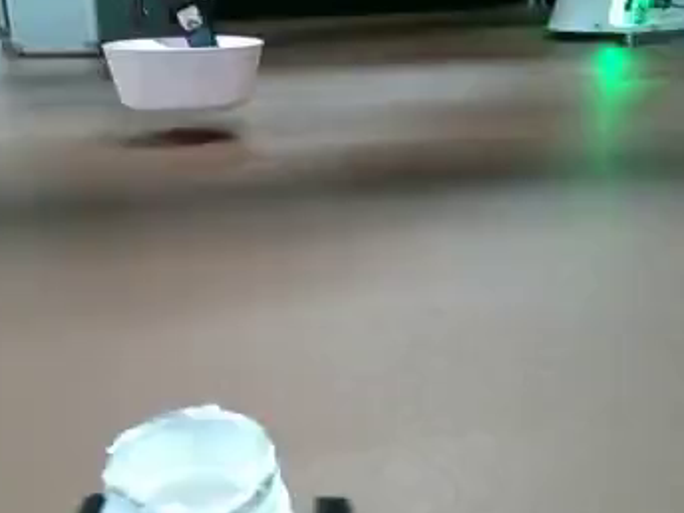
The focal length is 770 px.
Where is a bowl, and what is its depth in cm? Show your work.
Pixel: (162, 72)
Endpoints: (112, 76), (256, 72)
Span in pixels = √((256 - 112)² + (76 - 72)²) = 144 px
Physical span ≈ 10.2 cm
Distance = focal length · physical span / span in pixels = 770 · 10.2 / 144 = 54.5 cm
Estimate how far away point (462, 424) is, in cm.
22.4
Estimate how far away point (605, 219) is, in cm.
37.7
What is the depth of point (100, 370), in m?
0.27
